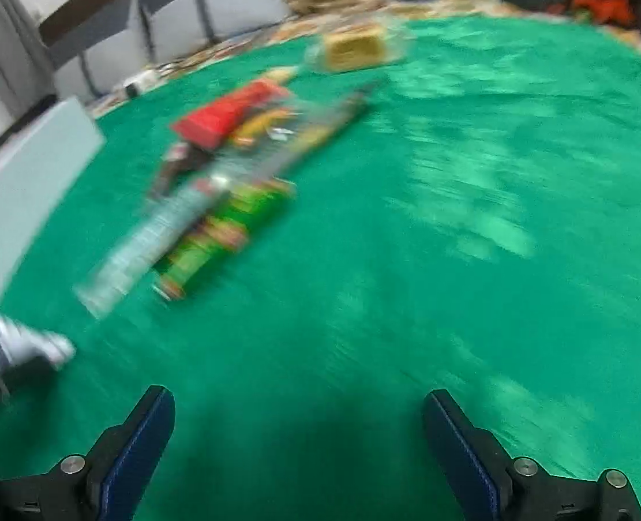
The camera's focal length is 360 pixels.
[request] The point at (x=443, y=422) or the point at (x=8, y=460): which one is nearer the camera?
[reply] point at (x=443, y=422)
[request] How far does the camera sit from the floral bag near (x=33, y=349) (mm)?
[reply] 159
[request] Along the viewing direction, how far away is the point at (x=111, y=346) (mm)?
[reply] 186
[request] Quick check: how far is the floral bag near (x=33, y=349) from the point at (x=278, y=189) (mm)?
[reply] 183
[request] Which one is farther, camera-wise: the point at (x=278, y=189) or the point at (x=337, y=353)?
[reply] point at (x=278, y=189)
